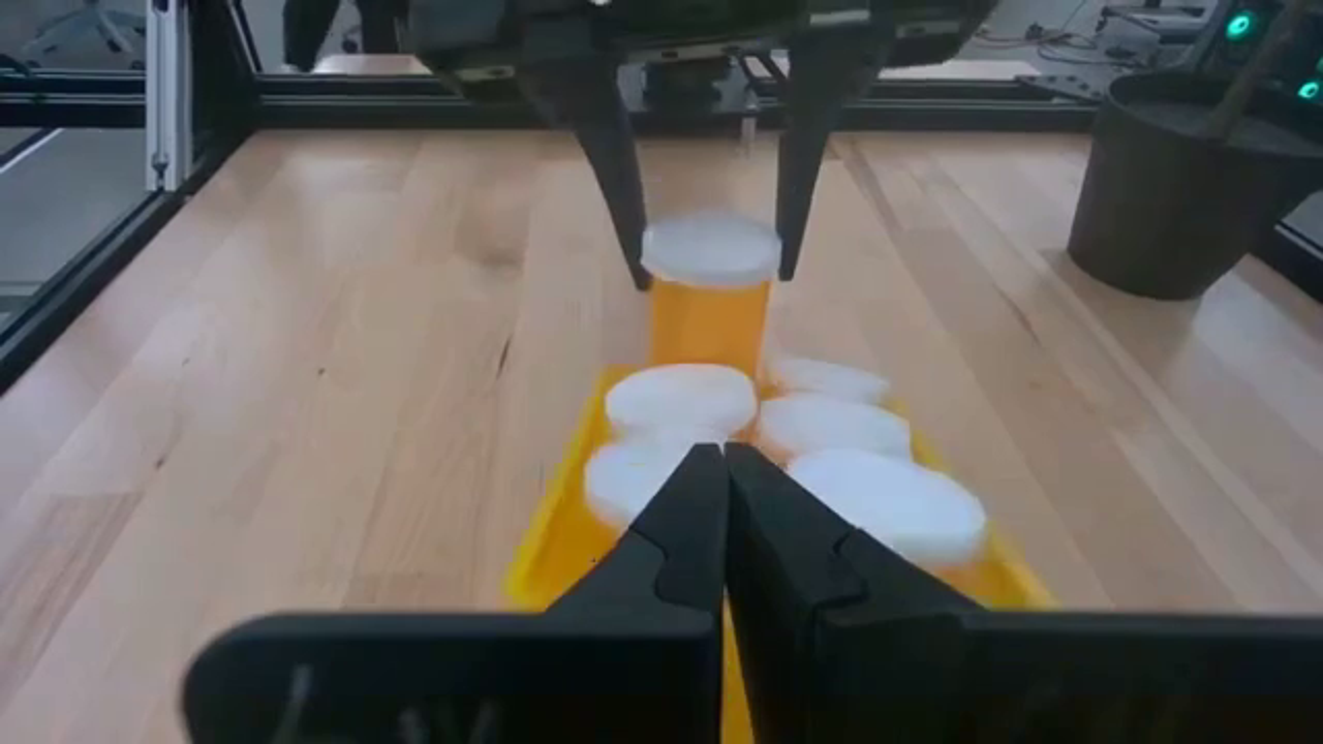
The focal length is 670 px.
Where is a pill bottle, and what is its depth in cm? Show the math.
Pixel: (710, 249)
Edges: (695, 360), (717, 211)
Size in the image = √((717 − 695)² + (360 − 211)²) = 151 px
Real size ≈ 5.2 cm
Depth = focal length × real size ÷ size in the image = 670 × 5.2 ÷ 151 = 23.1 cm
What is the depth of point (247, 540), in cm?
25.3
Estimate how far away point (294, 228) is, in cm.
42.4
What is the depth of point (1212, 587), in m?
0.255
